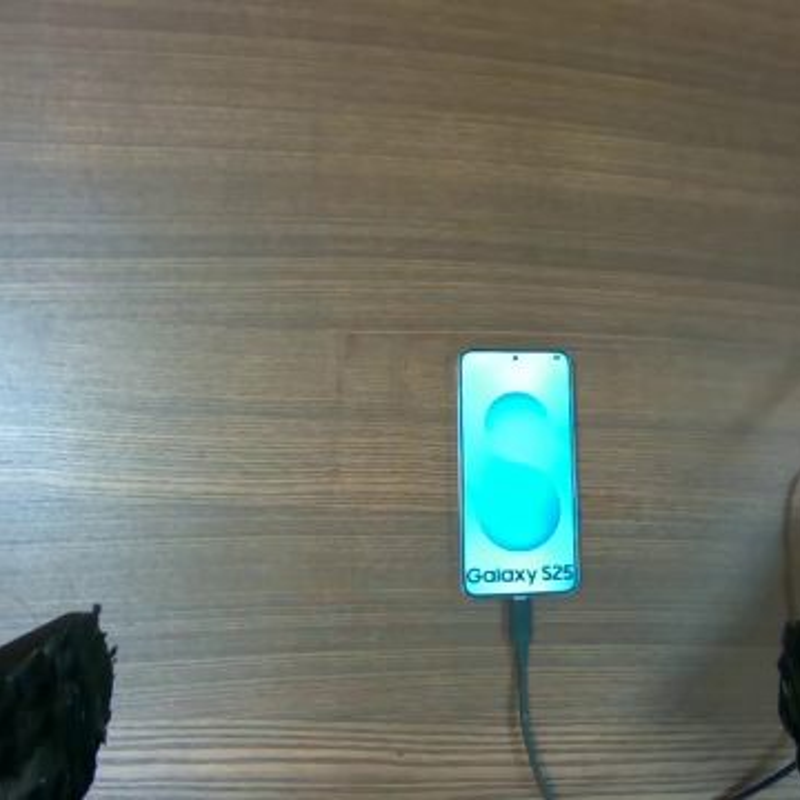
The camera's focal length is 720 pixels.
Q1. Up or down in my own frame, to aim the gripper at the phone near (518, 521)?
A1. Down

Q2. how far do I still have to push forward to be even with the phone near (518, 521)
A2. Around 282 millimetres

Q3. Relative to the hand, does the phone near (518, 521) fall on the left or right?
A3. Right

